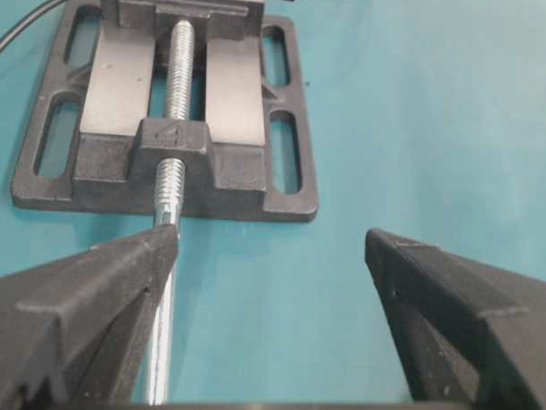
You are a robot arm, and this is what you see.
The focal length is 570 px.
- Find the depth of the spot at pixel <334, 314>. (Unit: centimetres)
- Looks like 30.3 cm.
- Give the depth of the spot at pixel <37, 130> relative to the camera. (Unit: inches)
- The depth is 12.9 in.
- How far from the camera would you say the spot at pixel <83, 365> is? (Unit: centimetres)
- Its depth is about 12.6 cm.
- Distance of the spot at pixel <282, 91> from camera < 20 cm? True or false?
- false
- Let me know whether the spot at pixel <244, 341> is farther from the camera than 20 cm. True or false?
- true
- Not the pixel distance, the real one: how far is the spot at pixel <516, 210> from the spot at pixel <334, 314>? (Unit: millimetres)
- Close to 155 mm.
